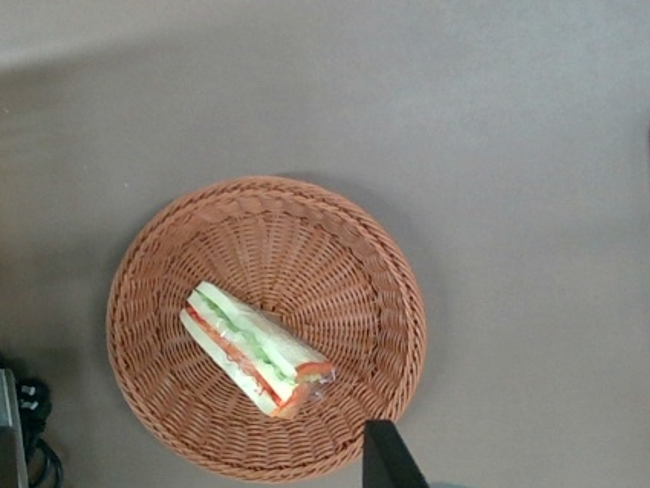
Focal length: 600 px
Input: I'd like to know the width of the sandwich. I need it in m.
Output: 0.061
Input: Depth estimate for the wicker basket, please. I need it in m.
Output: 0.563
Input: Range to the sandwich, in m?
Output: 0.498
